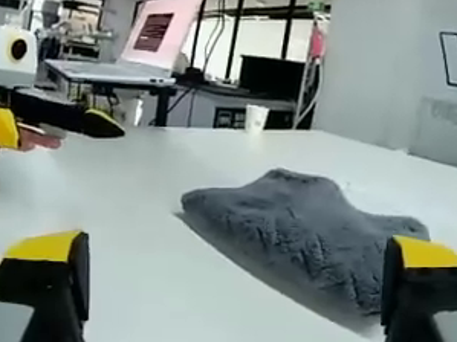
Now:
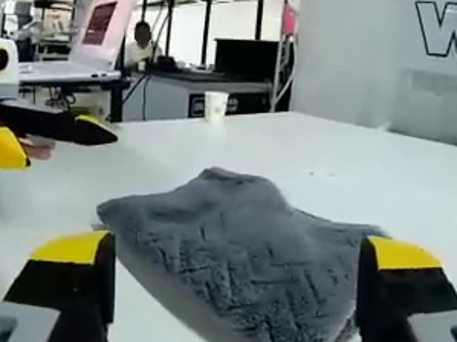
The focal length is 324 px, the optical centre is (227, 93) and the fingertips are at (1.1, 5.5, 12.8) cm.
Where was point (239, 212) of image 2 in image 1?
[311, 202]
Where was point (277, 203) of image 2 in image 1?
[339, 197]
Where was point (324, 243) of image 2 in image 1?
[379, 228]
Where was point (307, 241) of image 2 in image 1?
[368, 225]
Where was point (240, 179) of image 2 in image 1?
[305, 178]
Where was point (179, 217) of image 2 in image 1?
[261, 205]
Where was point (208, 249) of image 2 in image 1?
[299, 226]
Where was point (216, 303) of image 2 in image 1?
[309, 266]
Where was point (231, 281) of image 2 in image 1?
[322, 249]
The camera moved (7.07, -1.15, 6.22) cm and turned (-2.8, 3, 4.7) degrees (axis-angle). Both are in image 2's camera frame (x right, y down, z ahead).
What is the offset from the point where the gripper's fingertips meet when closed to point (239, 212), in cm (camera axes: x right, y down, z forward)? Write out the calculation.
In image 1: (311, 202)
Lens distortion: too large to triangulate
Depth ~ 26.3 cm
Right of the camera ~ 1.0 cm
Down from the camera ~ 10.2 cm
Offset = (right, down, depth) - fingertips = (1.0, 10.2, 26.3) - (1.1, 5.5, 12.8) = (-0.1, 4.7, 13.5) cm
Would the fingertips close on that exact spot? no
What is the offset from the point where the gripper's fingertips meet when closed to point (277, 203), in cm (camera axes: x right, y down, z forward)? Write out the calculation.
In image 1: (339, 197)
Lens distortion: too large to triangulate
Depth ~ 28.8 cm
Right of the camera ~ 4.7 cm
Down from the camera ~ 10.3 cm
Offset = (right, down, depth) - fingertips = (4.7, 10.3, 28.8) - (1.1, 5.5, 12.8) = (3.6, 4.8, 16.0) cm
Would the fingertips close on that exact spot? no
